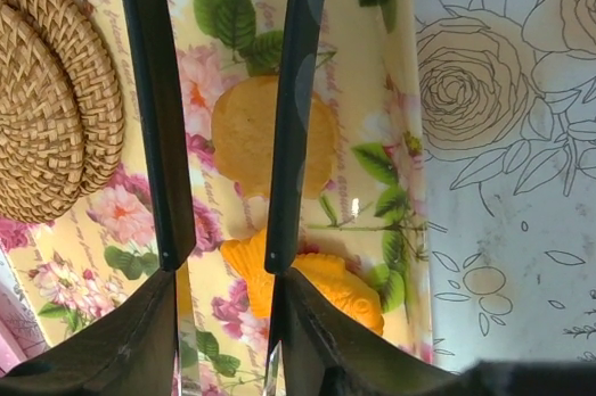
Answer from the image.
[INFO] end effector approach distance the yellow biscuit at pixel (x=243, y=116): 3.7 cm
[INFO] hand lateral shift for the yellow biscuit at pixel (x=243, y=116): right: 0.4 cm
